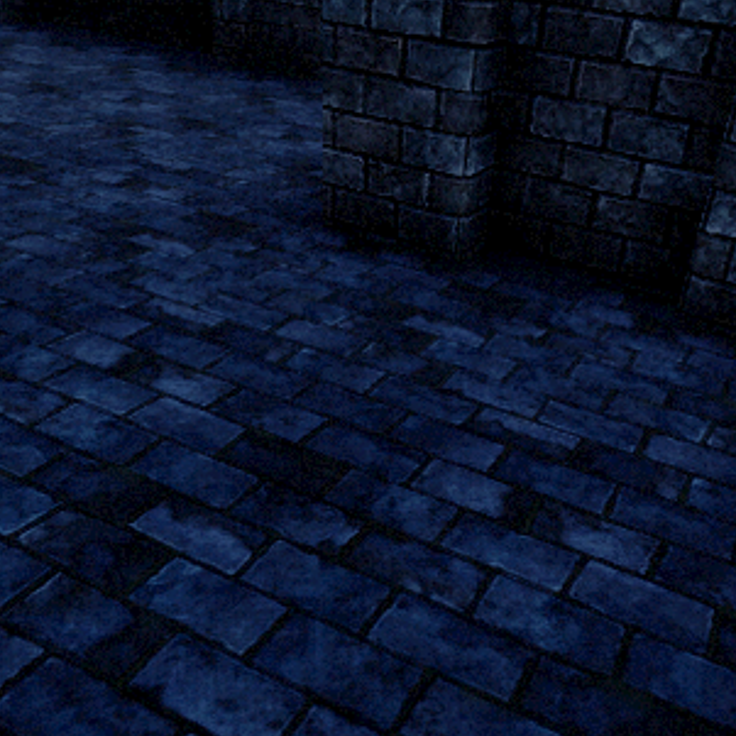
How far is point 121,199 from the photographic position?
175 inches

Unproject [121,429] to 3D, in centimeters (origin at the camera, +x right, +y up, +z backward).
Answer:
(-76, -20, -255)

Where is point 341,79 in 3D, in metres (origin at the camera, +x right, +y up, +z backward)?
(-0.11, 1.36, -3.84)

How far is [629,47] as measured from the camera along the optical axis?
3.36 m

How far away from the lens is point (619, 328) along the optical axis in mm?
3330

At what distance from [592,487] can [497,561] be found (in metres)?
0.48

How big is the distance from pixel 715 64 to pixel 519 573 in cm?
240

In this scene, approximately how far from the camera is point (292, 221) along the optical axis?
429 centimetres

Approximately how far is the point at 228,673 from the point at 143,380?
1.33 m

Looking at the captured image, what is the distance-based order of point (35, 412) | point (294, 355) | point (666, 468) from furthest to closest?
point (294, 355) → point (35, 412) → point (666, 468)

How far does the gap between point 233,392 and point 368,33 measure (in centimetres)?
190

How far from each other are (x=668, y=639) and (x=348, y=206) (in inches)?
112

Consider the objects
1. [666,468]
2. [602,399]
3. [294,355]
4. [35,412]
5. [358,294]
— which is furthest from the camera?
[358,294]

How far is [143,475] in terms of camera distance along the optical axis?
2.34 meters

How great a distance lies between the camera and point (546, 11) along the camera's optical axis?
3.49 metres

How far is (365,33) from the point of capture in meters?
3.68

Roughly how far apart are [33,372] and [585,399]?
1936mm

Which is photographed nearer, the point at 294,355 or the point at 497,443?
the point at 497,443

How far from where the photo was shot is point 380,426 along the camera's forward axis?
2605 mm

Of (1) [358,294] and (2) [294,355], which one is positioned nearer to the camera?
(2) [294,355]

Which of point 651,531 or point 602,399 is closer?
point 651,531

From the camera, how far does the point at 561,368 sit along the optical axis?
300 centimetres

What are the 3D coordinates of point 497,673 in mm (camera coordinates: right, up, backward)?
(300, -704, -1731)
